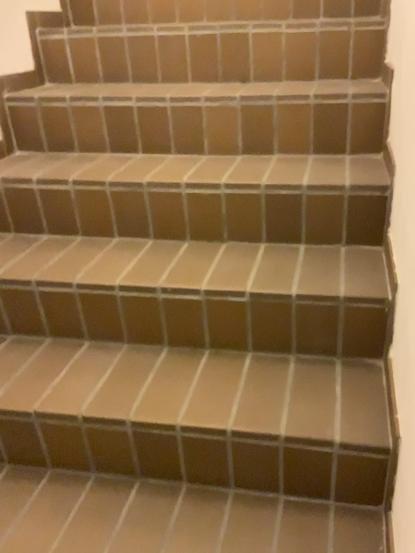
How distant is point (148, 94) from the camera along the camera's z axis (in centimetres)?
182

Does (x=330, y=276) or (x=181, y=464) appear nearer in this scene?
(x=181, y=464)

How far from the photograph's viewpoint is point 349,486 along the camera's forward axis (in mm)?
1197

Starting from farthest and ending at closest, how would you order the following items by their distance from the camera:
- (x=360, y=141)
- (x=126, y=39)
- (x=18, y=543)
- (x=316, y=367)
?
1. (x=126, y=39)
2. (x=360, y=141)
3. (x=316, y=367)
4. (x=18, y=543)

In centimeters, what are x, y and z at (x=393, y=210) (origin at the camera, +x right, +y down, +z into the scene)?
(42, -15, 132)

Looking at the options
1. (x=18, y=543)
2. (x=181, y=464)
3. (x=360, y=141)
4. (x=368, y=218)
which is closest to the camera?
(x=18, y=543)

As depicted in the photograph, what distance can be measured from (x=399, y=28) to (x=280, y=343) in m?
0.80

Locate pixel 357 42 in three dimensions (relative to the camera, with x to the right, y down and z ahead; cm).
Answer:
(48, -75, 188)

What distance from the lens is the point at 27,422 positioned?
131 cm

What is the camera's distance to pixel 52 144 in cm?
194

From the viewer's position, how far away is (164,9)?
87.1 inches

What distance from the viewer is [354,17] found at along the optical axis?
78.1 inches

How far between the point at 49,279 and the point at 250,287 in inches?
19.9

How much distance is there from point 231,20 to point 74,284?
122 cm

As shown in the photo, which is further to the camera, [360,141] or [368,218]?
[360,141]

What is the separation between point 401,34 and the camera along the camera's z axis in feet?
4.41

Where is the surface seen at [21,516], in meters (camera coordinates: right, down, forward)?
(-0.38, 0.50, 1.24)

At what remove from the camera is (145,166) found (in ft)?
5.67

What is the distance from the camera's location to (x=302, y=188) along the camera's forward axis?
1.54 metres

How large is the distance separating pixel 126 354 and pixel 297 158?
0.74 meters

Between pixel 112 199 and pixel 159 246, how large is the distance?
0.20m

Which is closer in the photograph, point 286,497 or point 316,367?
point 286,497

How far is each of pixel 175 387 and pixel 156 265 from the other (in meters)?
0.33
